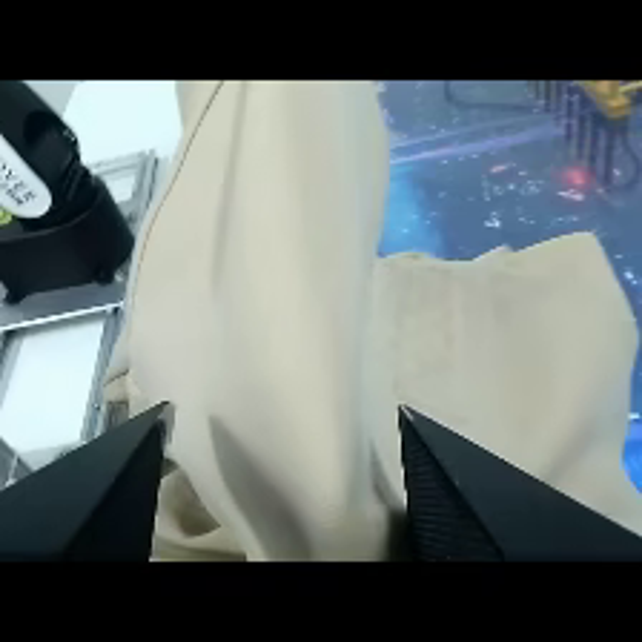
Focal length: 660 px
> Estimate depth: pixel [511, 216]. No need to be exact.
The camera is 59 centimeters from pixel [511, 216].
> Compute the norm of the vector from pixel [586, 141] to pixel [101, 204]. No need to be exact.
About 47 centimeters.
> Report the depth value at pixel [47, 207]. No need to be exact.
59 centimeters from the camera.
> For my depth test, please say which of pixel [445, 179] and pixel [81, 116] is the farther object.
pixel [81, 116]
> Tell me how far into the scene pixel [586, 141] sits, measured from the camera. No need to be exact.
Somewhere near 63 centimeters.
